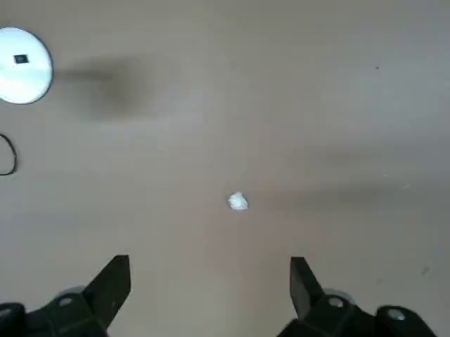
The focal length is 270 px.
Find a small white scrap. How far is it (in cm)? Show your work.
Location: (238, 203)
Endpoints: (227, 201), (247, 201)
Apparent size = 247 - 227 = 20 px
Actual size ≈ 3.9 cm
Distance = focal length × actual size / apparent size = 270 × 3.9 / 20 = 52.6 cm
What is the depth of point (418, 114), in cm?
47.8
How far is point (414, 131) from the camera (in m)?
0.483
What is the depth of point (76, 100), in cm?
52.8
